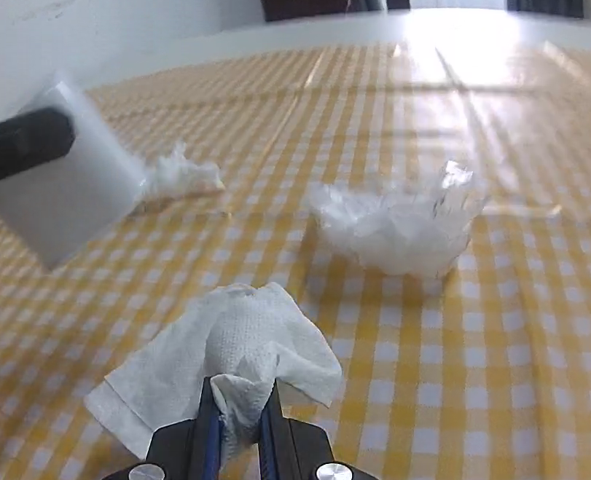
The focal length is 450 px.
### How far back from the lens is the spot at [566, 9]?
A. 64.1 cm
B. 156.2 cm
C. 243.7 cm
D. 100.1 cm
C

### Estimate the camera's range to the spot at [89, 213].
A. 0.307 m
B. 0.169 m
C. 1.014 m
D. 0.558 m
B

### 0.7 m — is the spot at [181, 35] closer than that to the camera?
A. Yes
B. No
B

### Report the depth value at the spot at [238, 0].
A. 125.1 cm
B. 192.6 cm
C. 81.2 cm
B

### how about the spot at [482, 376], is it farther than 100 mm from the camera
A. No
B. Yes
B

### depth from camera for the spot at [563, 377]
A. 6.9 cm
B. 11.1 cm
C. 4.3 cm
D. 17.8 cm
D

